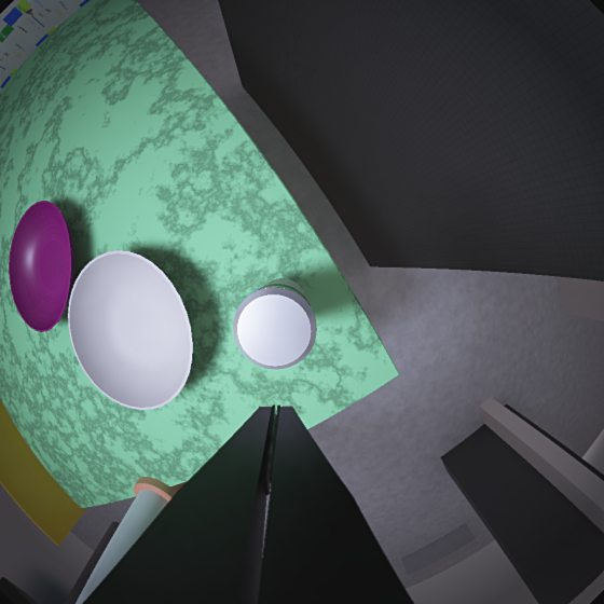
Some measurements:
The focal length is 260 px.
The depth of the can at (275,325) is 0.155 m.
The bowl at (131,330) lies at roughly 0.283 m from the camera.
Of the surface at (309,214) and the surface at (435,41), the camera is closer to the surface at (435,41).
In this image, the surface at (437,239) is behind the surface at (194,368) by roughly 0.227 m.
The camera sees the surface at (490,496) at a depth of 0.881 m.
